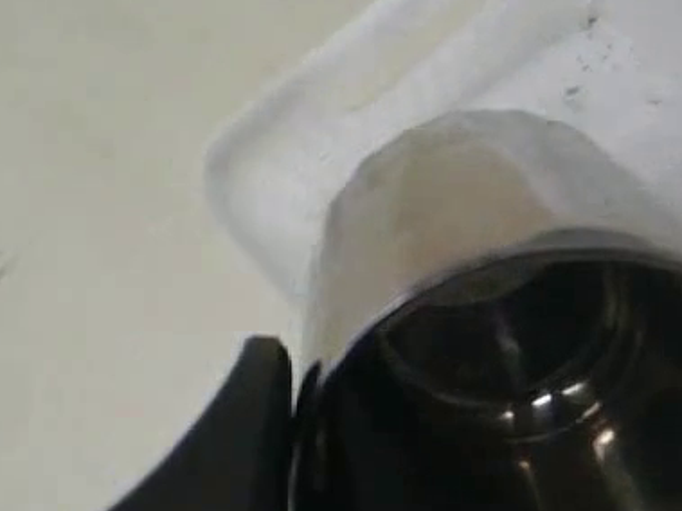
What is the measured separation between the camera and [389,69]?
0.310 m

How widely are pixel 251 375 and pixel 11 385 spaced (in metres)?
0.249

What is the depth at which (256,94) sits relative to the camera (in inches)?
12.57

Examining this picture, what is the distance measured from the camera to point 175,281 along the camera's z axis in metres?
0.317

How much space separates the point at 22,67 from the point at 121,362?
0.124 meters

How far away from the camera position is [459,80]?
0.995 feet

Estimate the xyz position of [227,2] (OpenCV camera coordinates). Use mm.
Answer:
(-43, -95, 326)

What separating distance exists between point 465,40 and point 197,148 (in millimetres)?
103

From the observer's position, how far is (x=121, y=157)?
0.327 m

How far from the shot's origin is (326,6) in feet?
1.042

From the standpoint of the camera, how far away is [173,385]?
0.313m

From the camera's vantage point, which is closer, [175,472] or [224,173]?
[175,472]

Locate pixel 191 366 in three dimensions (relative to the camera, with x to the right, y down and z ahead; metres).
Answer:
(-0.052, 0.039, 0.312)

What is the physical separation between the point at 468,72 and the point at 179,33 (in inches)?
4.34

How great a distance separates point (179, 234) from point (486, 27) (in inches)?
5.15

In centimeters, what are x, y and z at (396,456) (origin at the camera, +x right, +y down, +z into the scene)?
(0.5, 1.9, 8.9)

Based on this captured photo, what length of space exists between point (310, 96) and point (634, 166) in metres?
0.111

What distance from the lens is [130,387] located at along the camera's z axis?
316mm

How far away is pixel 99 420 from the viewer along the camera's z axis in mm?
317

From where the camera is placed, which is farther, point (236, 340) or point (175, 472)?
point (236, 340)
